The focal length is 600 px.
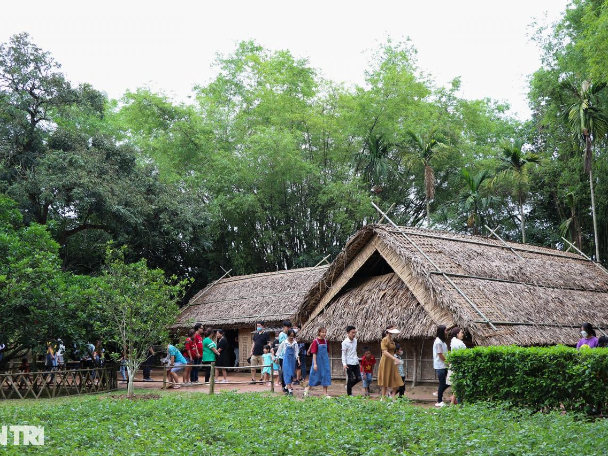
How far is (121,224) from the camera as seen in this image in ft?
75.4

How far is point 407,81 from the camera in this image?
90.6 ft

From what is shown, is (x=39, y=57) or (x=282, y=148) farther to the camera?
(x=282, y=148)

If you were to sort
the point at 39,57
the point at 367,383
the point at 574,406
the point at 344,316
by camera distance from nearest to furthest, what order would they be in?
the point at 574,406
the point at 367,383
the point at 344,316
the point at 39,57

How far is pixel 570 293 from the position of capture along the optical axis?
614 inches

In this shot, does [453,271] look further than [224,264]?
No

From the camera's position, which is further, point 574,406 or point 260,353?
point 260,353

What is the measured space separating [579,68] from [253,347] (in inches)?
567

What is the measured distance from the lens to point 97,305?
14172 millimetres

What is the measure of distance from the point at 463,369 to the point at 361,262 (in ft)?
18.0

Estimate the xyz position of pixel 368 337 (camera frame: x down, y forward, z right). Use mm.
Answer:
(2576, 14195, 1514)

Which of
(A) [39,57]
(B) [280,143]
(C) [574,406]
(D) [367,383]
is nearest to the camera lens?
(C) [574,406]

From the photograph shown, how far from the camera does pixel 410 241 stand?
47.5ft

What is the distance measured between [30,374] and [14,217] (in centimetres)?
480

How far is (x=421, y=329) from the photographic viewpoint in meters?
13.1

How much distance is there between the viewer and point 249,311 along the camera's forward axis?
69.5 feet

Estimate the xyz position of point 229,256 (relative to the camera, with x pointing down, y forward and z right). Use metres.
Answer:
(1.44, 29.74, -3.72)

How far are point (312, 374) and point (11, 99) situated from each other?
52.0ft

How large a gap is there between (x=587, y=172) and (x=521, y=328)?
14.0 m

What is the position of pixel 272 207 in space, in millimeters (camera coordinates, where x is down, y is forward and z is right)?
(-972, 27880, -1446)

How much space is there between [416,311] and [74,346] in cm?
810

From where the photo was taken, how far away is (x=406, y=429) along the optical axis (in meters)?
7.43

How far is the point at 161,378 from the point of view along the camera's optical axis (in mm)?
19912
